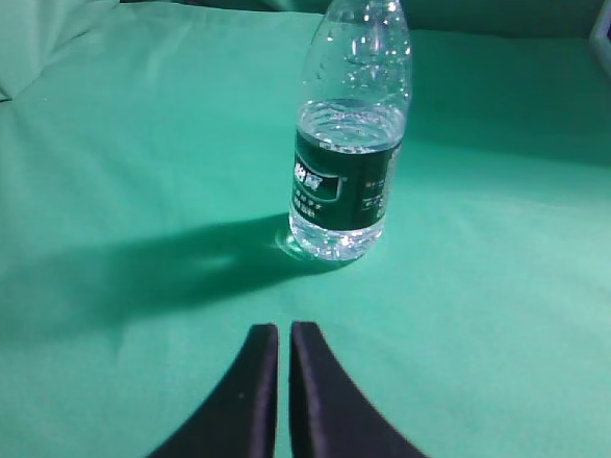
**Question:** tool tip to the bottle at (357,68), distance please
(in inches) Tell me briefly.
**Answer:** approx 6.6 inches

